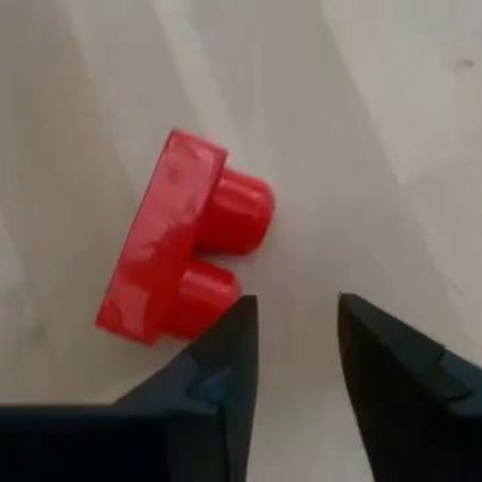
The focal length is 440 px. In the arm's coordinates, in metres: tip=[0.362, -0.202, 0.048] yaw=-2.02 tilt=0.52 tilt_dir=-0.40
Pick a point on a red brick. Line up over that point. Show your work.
Red brick: pixel (178, 238)
Going straight down, the gripper lands at: (280, 314)
Error right in the image ≈ -0.031 m
Error up in the image ≈ 0.023 m
Image right, in the arm's axes = (cos(yaw), sin(yaw)) = (cos(-2.02), sin(-2.02)) = (-0.434, -0.901)
Image up, in the arm's axes = (-sin(yaw), cos(yaw)) = (0.901, -0.434)
Move = error right × image right + error up × image up = -0.031 × (-0.434, -0.901) + 0.023 × (0.901, -0.434) = (0.034, 0.018) m
Target = tip + move = (0.362, -0.202) + (0.034, 0.018) = (0.396, -0.184) m
Distance to move = √(0.034² + 0.018²) = 0.038 m
Lined up before the move (within 0.02 m)? 0.038 ≥ 0.02, so no
